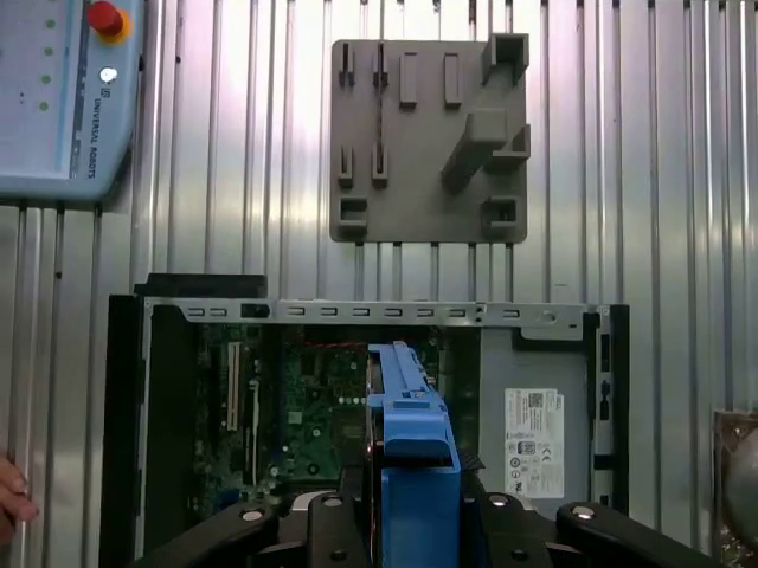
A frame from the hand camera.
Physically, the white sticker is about 7.8 centimetres in length.
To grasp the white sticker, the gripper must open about 4.3 centimetres.
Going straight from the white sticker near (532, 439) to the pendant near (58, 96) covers 54.4 centimetres.
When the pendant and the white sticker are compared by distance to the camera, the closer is the white sticker.
